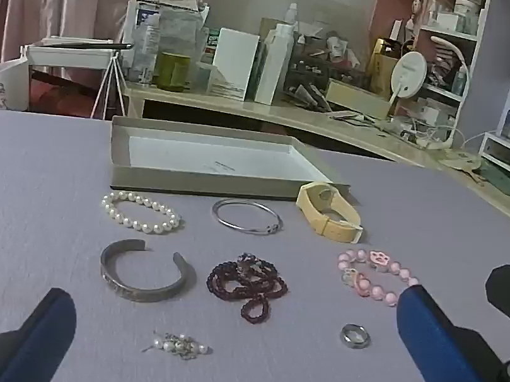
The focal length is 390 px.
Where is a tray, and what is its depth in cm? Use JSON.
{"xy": [154, 156], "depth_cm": 51.0}
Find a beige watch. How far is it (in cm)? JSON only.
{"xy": [319, 198], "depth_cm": 44.5}
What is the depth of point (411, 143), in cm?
108.5
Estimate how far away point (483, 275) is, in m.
0.396
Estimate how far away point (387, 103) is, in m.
1.220
